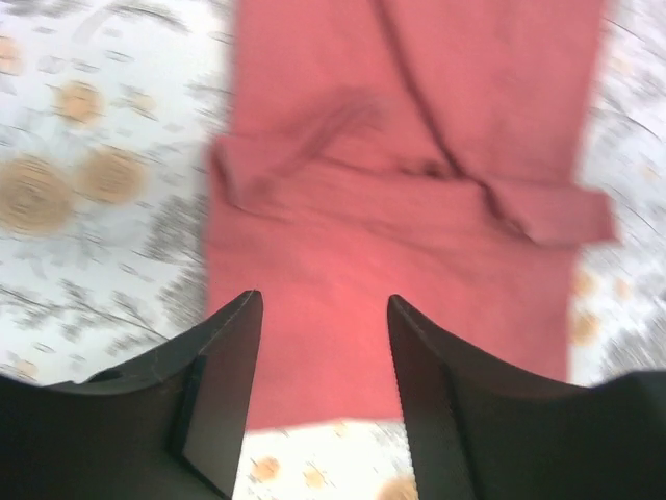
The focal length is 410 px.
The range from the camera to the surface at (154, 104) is 22 centimeters.
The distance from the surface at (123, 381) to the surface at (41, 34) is 21 centimeters.
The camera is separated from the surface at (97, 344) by 23 centimeters.
